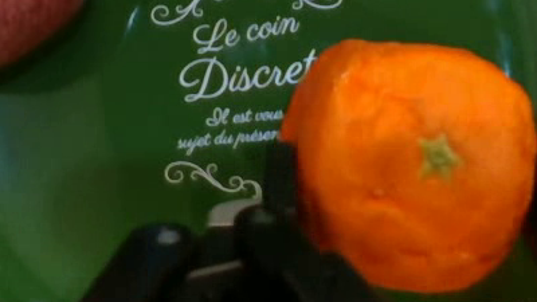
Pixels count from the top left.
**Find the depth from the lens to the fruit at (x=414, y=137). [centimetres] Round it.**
16 centimetres

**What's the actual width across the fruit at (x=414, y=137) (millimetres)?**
47 millimetres

